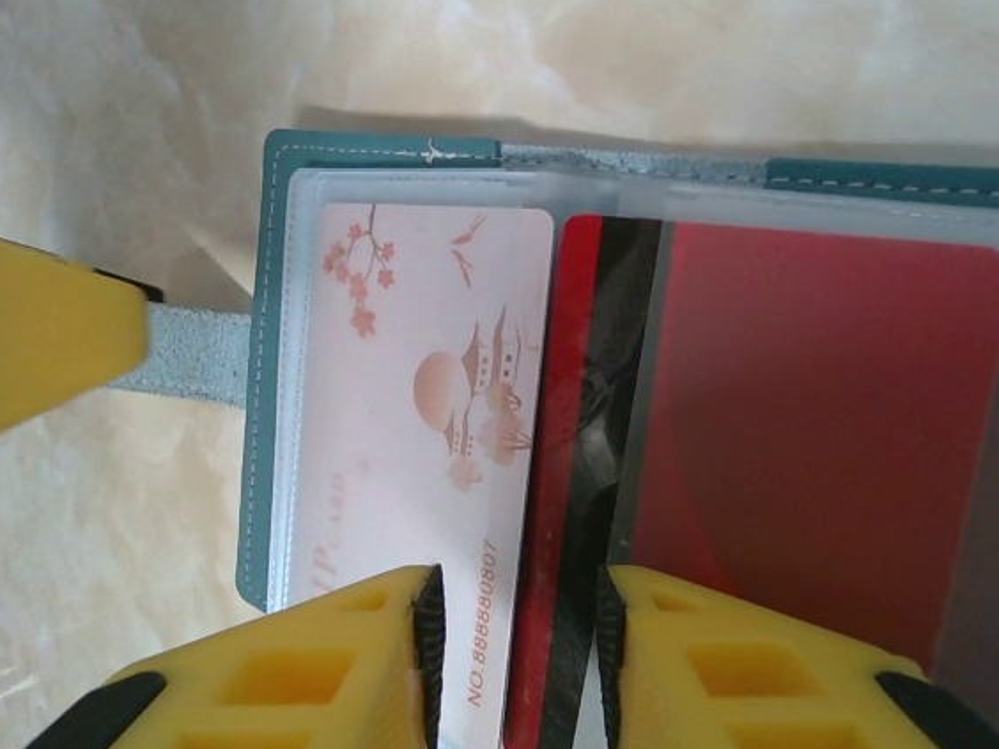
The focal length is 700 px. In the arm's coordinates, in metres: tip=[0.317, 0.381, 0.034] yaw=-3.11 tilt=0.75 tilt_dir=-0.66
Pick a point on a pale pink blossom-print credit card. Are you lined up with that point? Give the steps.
Pale pink blossom-print credit card: pixel (429, 294)
Spot straight below the gripper: (556, 581)
Error right in the picture ≈ -0.024 m
Error up in the picture ≈ 0.042 m
Picture right, in the arm's axes = (cos(yaw), sin(yaw)) = (cos(-3.11), sin(-3.11)) = (-1.000, -0.032)
Picture up, in the arm's axes = (-sin(yaw), cos(yaw)) = (0.032, -1.000)
Move = error right × picture right + error up × picture up = -0.024 × (-1.000, -0.032) + 0.042 × (0.032, -1.000) = (0.025, -0.041) m
New position = tip + move = (0.317, 0.381) + (0.025, -0.041) = (0.342, 0.340) m
Length of the move = √(0.025² + (-0.041)²) = 0.048 m
Lined up (within 0.02 m)? 0.048 ≥ 0.02, so no
